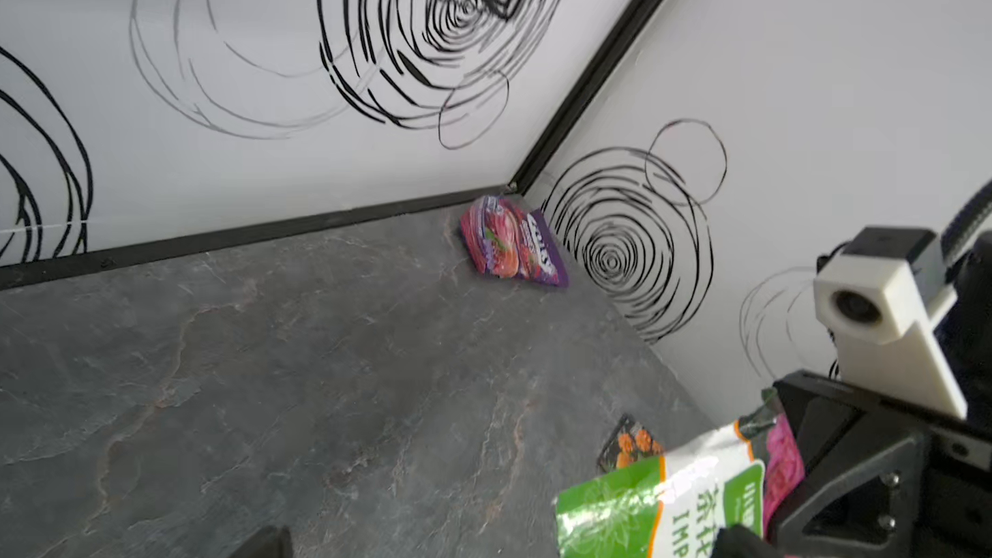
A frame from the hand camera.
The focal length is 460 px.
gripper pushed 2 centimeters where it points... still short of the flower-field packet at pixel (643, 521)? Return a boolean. true
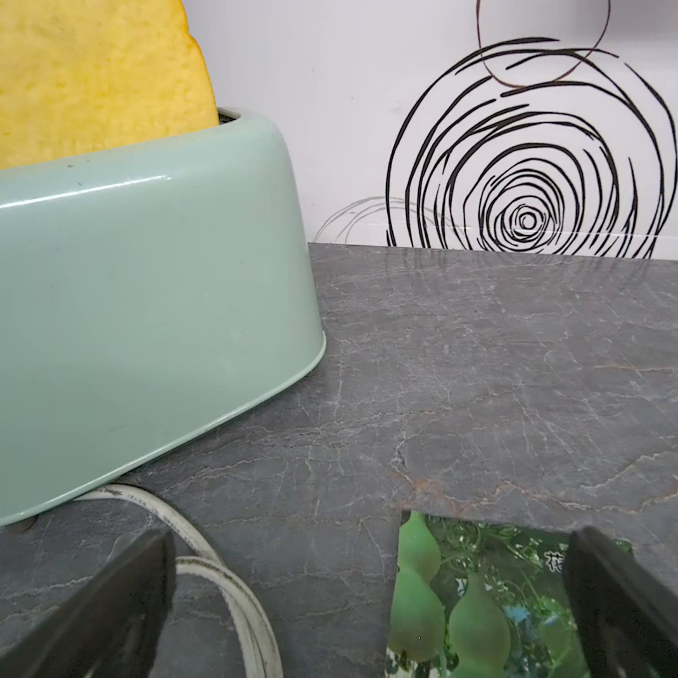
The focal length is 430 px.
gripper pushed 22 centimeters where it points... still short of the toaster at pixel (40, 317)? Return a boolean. false
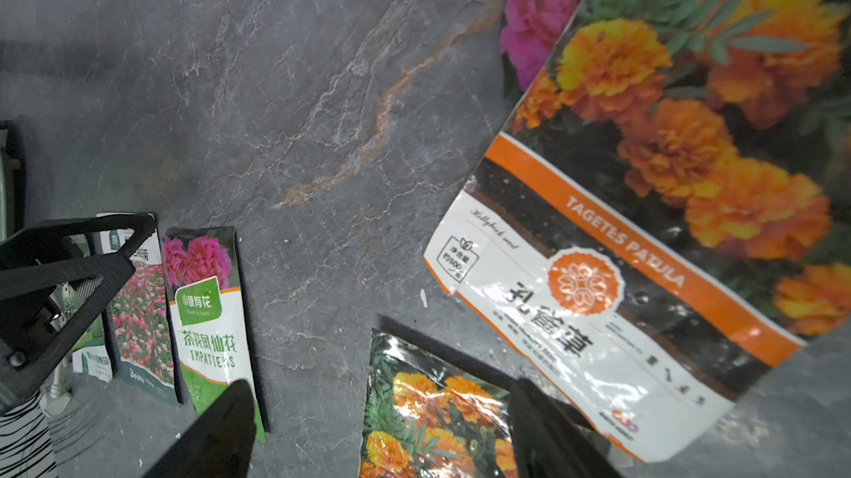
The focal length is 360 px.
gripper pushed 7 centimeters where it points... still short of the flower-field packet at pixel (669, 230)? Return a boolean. false
